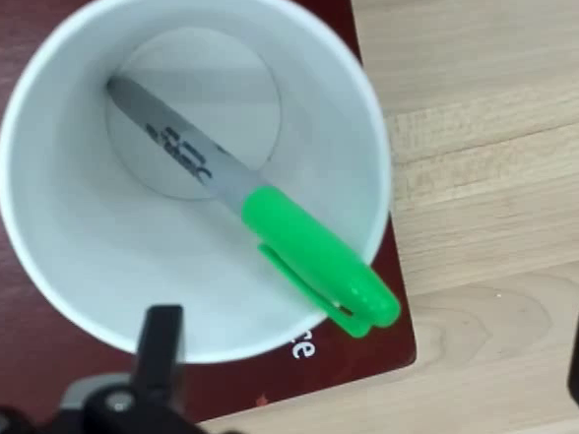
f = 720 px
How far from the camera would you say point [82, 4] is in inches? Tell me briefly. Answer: The camera sees point [82, 4] at a depth of 9.8 in.
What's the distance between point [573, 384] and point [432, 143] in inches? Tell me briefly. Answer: Going straight from point [573, 384] to point [432, 143] covers 6.7 in.
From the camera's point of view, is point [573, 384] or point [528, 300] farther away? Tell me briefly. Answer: Between point [528, 300] and point [573, 384], the more distant from the lens is point [528, 300].
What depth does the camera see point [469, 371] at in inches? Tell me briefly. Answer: The camera sees point [469, 371] at a depth of 13.9 in.
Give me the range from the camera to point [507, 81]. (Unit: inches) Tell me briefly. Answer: From the viewpoint of this photo, point [507, 81] is 12.5 in away.
